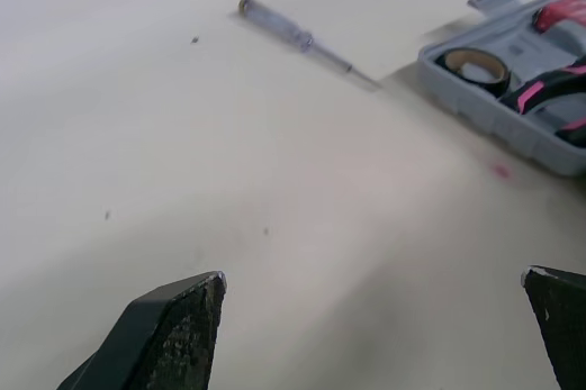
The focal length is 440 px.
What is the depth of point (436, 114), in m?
0.228
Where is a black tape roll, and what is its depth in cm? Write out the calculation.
Position in the image: (452, 60)
Opposite edges: (447, 51), (508, 83)
Size in the image = sqrt((508 - 447)^2 + (83 - 51)^2) = 69 px
Actual size ≈ 4.0 cm
Distance = focal length * actual size / size in the image = 440 * 4.0 / 69 = 25.5 cm
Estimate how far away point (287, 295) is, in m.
0.157
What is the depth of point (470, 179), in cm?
20.0
